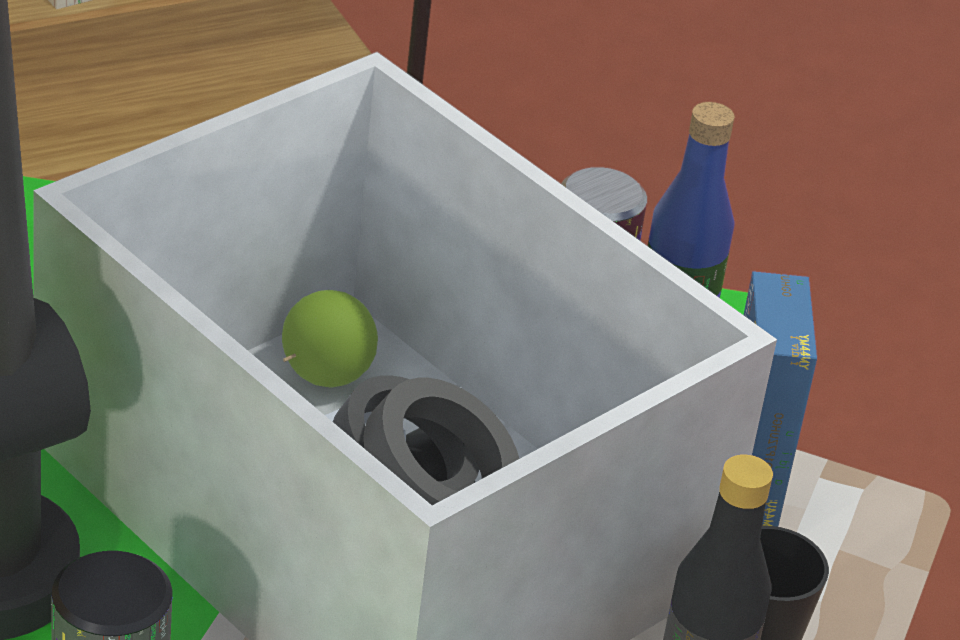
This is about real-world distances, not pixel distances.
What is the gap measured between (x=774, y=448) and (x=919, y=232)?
1.71 meters

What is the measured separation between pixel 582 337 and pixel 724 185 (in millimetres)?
170

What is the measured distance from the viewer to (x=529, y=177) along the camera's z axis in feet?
6.21

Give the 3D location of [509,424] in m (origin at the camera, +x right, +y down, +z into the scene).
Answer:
(0.022, 0.077, 2.019)

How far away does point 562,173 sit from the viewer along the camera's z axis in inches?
140.24

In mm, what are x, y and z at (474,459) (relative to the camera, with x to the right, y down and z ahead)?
(-4, 93, 1828)

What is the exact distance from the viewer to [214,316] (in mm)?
2007

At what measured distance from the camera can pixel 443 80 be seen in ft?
12.14

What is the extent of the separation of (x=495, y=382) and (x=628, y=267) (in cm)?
20.5

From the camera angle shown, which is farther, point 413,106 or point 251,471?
point 413,106

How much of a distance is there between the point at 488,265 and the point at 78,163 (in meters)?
0.96

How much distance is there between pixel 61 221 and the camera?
1.81 meters

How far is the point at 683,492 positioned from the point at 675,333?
10.9 cm

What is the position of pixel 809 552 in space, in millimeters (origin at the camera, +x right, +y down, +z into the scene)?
(218, 154, 1820)

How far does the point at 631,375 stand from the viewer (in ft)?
6.19

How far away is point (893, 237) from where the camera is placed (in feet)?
11.57

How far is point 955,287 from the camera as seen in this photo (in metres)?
3.46

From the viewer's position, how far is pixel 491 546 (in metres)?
1.67

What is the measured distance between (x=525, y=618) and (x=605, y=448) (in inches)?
5.07

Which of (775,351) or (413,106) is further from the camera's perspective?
(413,106)

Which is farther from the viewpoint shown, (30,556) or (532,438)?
(532,438)
